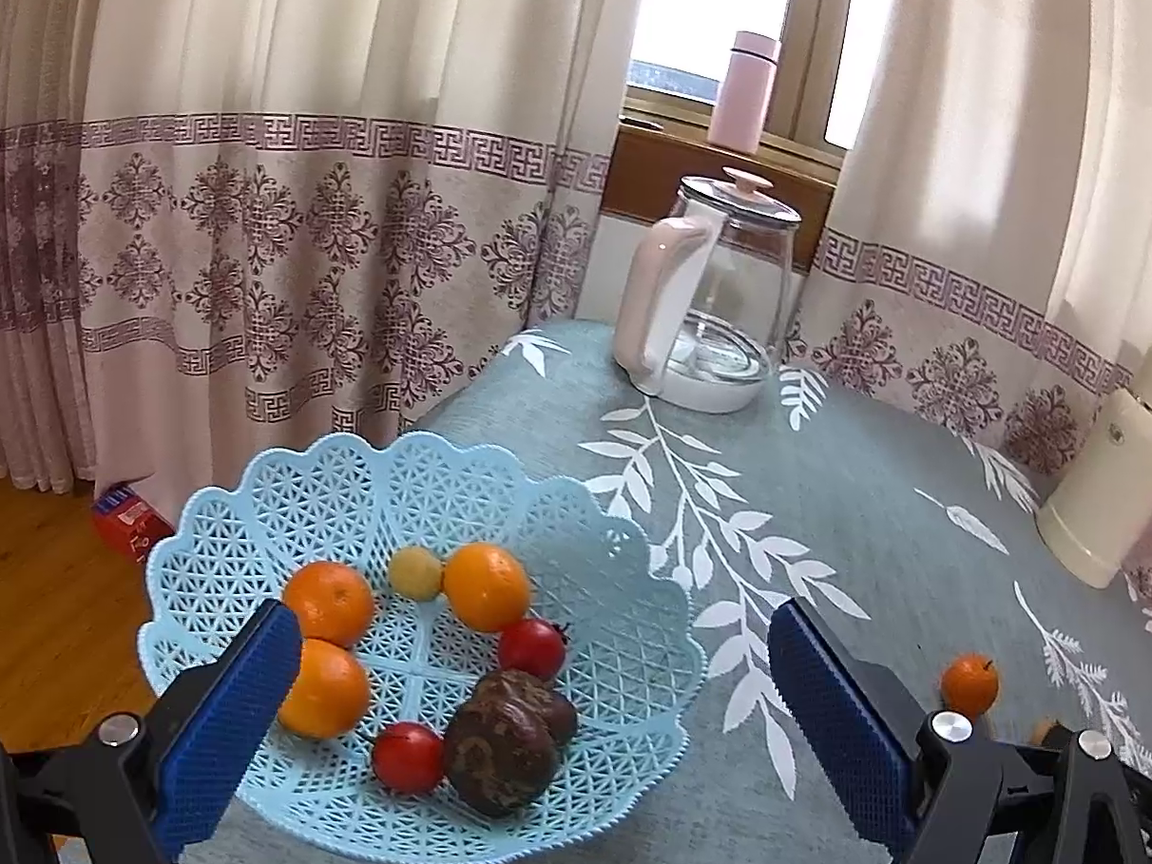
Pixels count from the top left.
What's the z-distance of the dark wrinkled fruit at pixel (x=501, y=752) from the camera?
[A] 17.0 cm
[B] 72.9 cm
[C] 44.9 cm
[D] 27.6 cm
A
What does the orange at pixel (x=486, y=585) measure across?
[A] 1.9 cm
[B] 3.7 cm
B
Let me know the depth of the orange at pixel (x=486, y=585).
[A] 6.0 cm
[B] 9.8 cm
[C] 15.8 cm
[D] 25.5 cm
D
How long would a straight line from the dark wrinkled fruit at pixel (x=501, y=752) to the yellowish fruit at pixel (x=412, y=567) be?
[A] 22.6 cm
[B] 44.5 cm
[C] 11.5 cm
C
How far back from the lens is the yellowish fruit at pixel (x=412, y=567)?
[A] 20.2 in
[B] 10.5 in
B
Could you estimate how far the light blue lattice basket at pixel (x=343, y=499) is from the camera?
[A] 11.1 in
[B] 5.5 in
A
